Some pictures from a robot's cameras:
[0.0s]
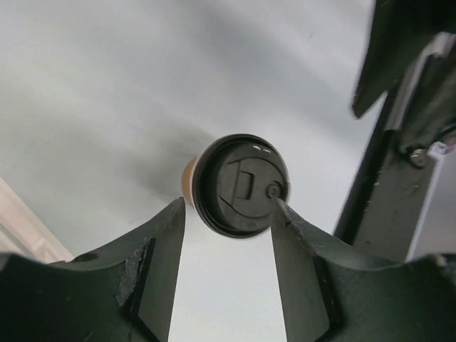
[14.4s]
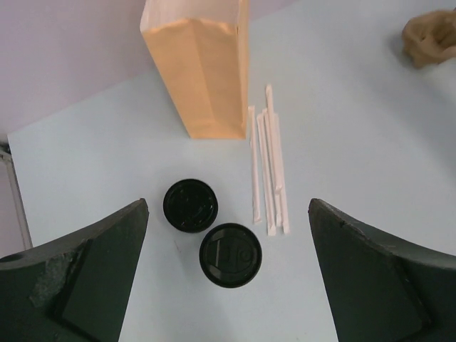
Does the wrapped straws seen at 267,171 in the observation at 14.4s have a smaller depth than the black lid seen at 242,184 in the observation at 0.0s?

no

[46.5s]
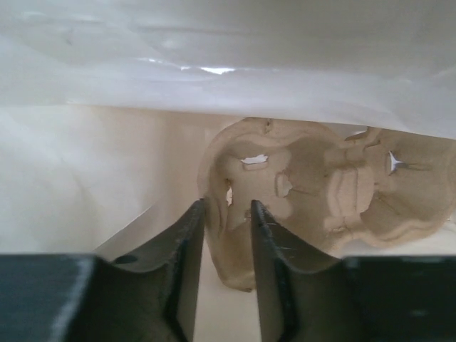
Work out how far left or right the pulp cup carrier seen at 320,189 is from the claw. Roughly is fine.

0.05 m to the right

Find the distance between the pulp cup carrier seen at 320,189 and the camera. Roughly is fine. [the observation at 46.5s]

about 0.14 m

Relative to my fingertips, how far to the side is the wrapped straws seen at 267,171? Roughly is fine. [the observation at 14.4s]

0.07 m to the right

